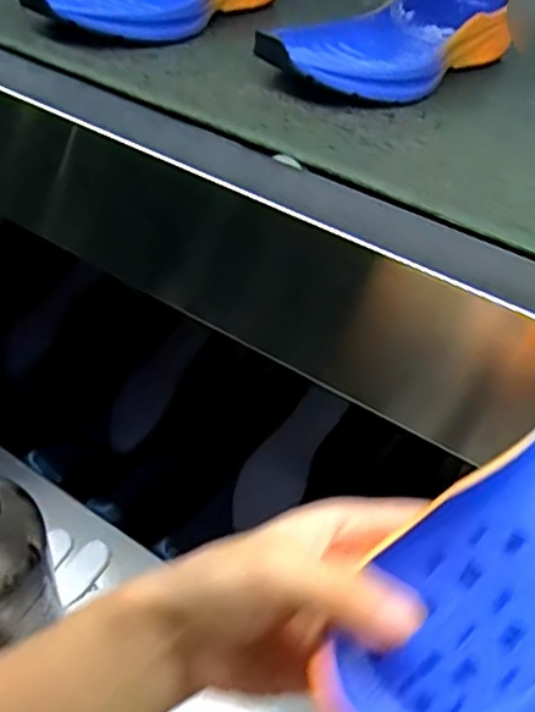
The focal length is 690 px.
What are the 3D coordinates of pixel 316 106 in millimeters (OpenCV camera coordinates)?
(32, -160, 440)

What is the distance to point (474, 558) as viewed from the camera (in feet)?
0.80

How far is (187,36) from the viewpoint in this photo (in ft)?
1.71

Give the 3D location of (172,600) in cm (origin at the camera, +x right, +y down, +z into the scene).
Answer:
(-3.5, 9.0, 25.8)

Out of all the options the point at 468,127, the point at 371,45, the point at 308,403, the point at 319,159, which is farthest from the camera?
the point at 308,403

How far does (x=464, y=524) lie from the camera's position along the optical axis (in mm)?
248

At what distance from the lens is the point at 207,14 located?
0.54 m

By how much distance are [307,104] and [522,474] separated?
0.958 feet

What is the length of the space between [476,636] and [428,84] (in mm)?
361

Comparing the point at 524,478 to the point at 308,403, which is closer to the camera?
the point at 524,478

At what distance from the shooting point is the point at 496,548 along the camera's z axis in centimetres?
24.3

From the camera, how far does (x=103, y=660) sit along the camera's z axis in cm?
26.8

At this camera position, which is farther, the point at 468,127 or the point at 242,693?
the point at 468,127

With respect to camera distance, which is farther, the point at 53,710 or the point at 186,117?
the point at 186,117

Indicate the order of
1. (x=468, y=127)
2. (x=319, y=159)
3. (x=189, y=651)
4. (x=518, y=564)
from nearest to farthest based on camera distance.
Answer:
(x=518, y=564), (x=189, y=651), (x=319, y=159), (x=468, y=127)

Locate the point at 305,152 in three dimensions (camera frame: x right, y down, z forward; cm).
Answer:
(2.2, -11.6, 39.1)

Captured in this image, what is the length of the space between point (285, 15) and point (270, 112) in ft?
0.80

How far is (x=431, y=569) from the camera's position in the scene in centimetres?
24.7

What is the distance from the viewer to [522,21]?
2.119ft

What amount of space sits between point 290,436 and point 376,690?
1.745 ft

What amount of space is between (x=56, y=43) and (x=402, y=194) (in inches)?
11.62

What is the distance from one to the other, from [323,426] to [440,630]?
0.52 m

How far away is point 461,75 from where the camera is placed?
0.51 metres
